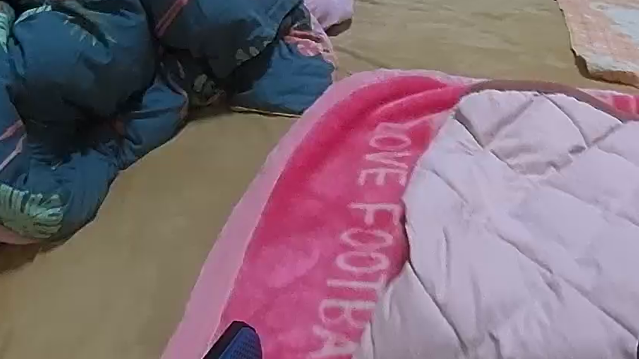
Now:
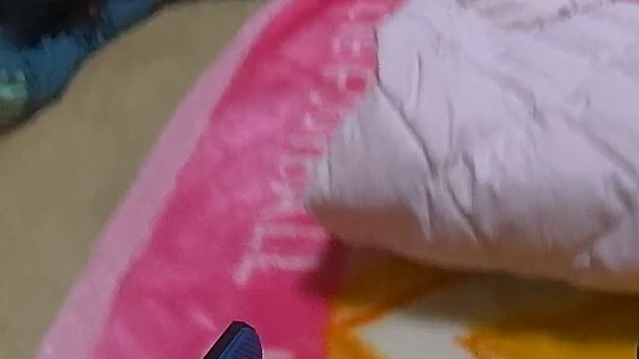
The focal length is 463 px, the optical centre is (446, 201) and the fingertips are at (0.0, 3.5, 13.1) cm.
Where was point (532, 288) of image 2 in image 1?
out of view
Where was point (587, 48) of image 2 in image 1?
[598, 198]
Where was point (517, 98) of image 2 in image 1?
[534, 266]
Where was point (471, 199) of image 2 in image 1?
out of view
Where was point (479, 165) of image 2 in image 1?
[503, 342]
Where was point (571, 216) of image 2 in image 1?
out of view
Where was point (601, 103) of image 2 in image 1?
[611, 267]
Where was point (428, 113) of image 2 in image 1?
[457, 296]
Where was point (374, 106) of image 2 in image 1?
[409, 287]
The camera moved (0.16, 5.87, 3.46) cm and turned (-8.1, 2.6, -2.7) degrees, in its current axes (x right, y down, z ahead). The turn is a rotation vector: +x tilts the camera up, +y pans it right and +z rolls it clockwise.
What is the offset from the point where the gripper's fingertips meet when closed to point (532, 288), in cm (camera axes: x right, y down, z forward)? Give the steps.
In image 1: out of view, so can't triangulate
Depth by eye ~ 27.6 cm
Right of the camera ~ 5.3 cm
Down from the camera ~ 5.4 cm
Offset = (right, down, depth) - fingertips = (5.3, 5.4, 27.6) - (0.0, 3.5, 13.1) = (5.3, 1.9, 14.5) cm
Would the fingertips close on that exact spot? no
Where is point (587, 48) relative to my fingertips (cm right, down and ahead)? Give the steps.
In image 1: (598, 198)
Lens distortion: too large to triangulate
Depth by eye ~ 28.5 cm
Right of the camera ~ 9.4 cm
Down from the camera ~ -10.1 cm
Offset = (right, down, depth) - fingertips = (9.4, -10.1, 28.5) - (0.0, 3.5, 13.1) = (9.4, -13.6, 15.4) cm
Would the fingertips close on that exact spot? no
